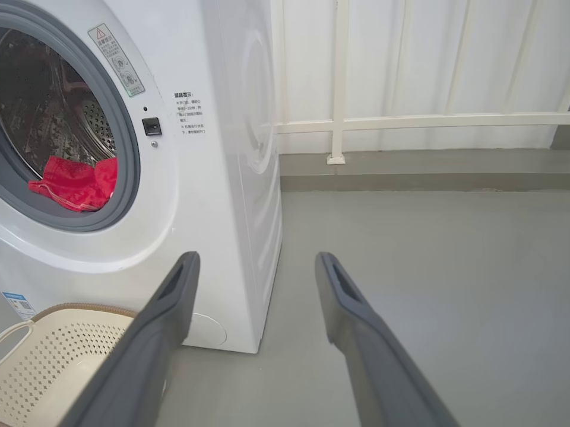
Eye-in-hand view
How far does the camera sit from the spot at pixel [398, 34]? 938 millimetres
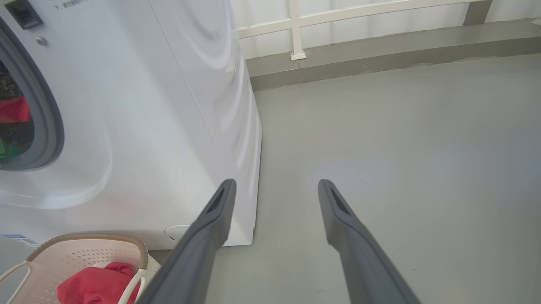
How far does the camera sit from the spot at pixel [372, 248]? 66 millimetres
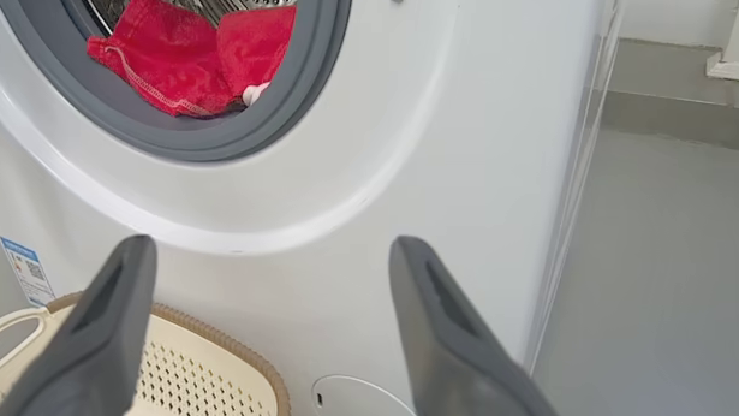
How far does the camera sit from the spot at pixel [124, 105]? 466 millimetres
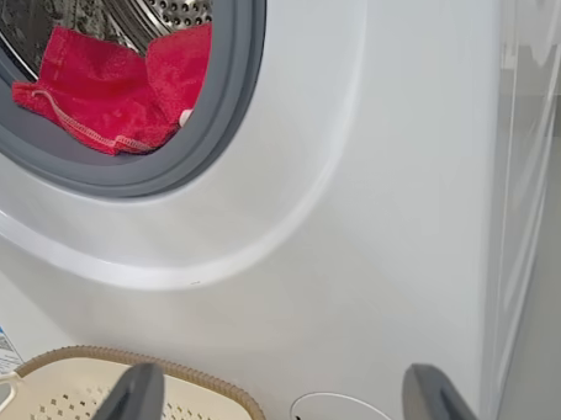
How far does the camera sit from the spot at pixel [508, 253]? 405 millimetres
